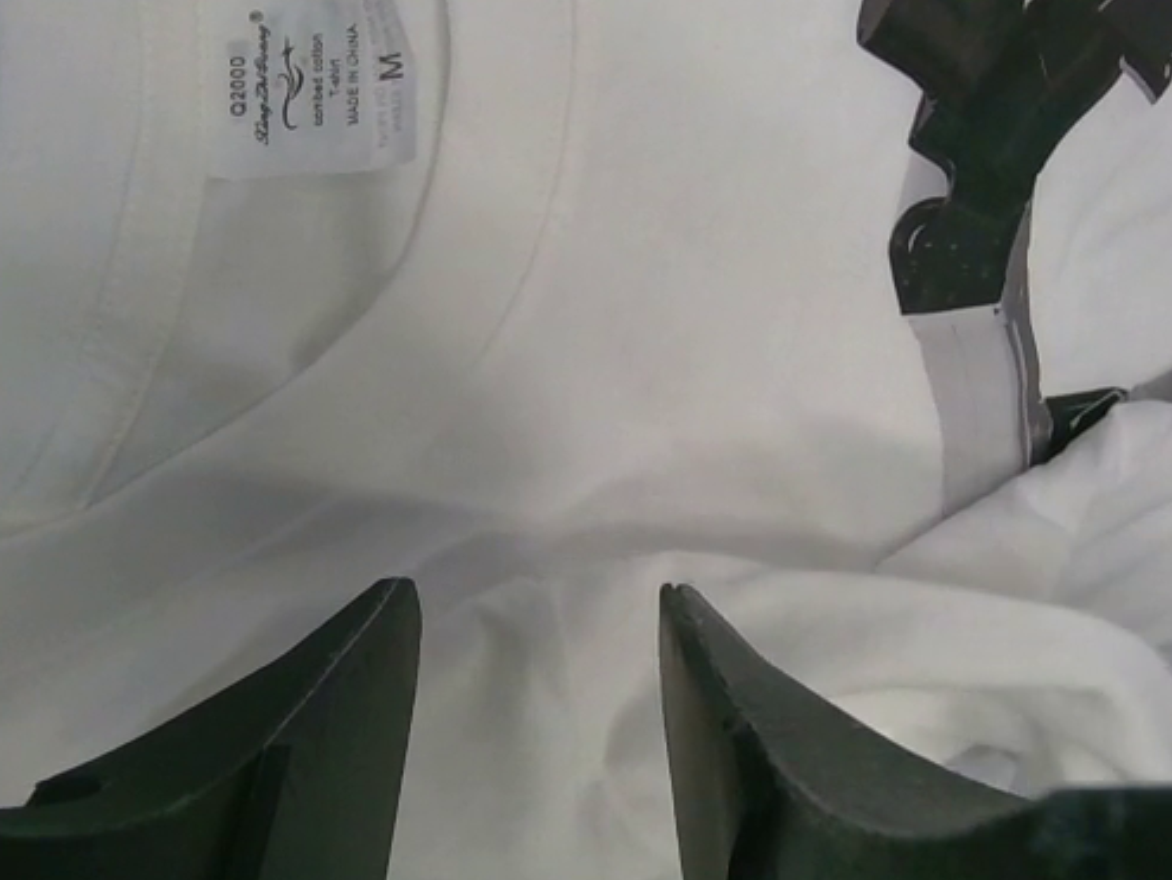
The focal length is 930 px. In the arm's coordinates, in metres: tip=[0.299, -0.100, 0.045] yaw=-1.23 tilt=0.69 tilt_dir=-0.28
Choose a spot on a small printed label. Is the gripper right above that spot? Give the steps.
Small printed label: at (316, 84)
Where the gripper would land: (459, 520)
Offset right in the image ≈ -0.022 m
Offset up in the image ≈ 0.078 m
Image right, in the arm's axes = (cos(yaw), sin(yaw)) = (cos(-1.23), sin(-1.23)) = (0.334, -0.942)
Image up, in the arm's axes = (-sin(yaw), cos(yaw)) = (0.942, 0.334)
Move = offset right × image right + offset up × image up = -0.022 × (0.334, -0.942) + 0.078 × (0.942, 0.334) = (0.066, 0.047) m
New position = tip + move = (0.299, -0.100) + (0.066, 0.047) = (0.365, -0.053) m
Distance to move = √(0.066² + 0.047²) = 0.081 m
Lined up (within 0.02 m)? 0.081 ≥ 0.02, so no
